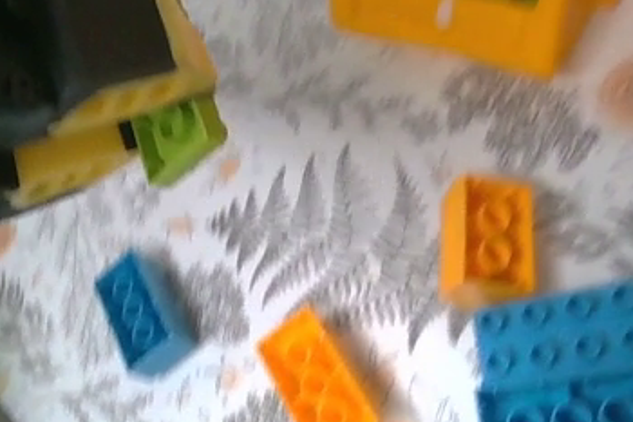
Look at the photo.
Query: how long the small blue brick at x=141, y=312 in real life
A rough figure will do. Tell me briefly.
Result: Around 7 centimeters long.
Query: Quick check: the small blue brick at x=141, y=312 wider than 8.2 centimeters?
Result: no
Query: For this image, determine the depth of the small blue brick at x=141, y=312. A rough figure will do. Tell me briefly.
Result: The depth is 37 centimeters.
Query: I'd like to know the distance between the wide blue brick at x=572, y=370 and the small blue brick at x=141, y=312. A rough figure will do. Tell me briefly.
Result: It's about 21 centimeters.
